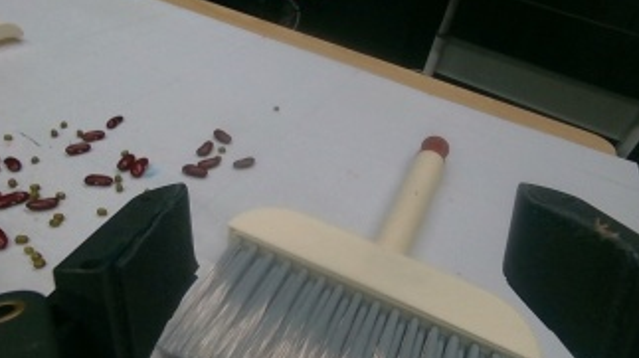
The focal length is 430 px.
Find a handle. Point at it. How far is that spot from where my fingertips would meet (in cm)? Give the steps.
Where the fingertips would meet: pixel (349, 220), depth ≈ 11.2 cm
Handle: pixel (396, 238), depth ≈ 25.9 cm
Forward = object depth − fingertip depth = 25.9 − 11.2 = 14.7 cm
Right of the fingertips ≈ 4.0 cm
Down from the fingertips ≈ 1.9 cm
Total distance = √(forward² + right² + down²) = √(14.7² + 4.0² + 1.9²) = 15.4 cm
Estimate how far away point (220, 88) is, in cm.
38.4
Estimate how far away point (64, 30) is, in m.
0.421
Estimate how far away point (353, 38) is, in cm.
189.3
